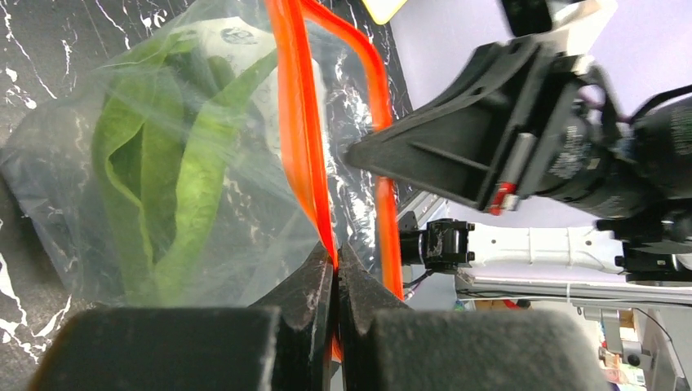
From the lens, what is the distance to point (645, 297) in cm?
69.2

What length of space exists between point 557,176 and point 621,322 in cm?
77.4

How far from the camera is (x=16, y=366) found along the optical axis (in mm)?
237

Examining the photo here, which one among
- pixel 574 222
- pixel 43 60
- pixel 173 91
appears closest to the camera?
pixel 173 91

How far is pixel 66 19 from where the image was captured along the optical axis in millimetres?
279

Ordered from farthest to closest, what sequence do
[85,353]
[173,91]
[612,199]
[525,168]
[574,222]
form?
1. [574,222]
2. [612,199]
3. [525,168]
4. [173,91]
5. [85,353]

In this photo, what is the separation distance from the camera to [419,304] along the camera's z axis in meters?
0.718

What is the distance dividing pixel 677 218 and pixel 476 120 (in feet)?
0.537

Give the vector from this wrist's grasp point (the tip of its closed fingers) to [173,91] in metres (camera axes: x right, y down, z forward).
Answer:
(-0.080, -0.072, 0.023)

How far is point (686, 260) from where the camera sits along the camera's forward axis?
39.0 centimetres

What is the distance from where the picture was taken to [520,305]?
0.827m

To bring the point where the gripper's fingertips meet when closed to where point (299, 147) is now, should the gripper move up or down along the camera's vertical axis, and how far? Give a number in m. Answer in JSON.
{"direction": "up", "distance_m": 0.035}

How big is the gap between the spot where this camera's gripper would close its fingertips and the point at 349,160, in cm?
6.3

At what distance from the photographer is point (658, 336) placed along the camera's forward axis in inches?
29.64

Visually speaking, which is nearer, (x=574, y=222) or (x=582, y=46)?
(x=582, y=46)

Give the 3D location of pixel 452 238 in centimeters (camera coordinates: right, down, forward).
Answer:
(17.8, 6.2, 55.6)

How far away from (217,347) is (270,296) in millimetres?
54

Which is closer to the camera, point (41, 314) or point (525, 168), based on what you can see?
point (525, 168)

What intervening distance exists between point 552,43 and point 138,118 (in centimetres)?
22.5

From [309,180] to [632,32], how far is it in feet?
2.404

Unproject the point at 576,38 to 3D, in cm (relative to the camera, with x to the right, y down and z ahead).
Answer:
(13.6, -9.2, 20.0)

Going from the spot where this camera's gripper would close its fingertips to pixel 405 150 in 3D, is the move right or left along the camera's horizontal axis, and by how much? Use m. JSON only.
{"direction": "right", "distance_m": 0.039}

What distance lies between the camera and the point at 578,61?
17.8 cm

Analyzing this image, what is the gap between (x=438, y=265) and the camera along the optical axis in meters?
0.570

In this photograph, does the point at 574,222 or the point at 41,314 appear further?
the point at 574,222

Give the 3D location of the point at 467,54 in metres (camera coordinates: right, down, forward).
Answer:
(0.263, -0.298, 0.719)

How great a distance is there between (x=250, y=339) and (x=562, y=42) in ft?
0.790
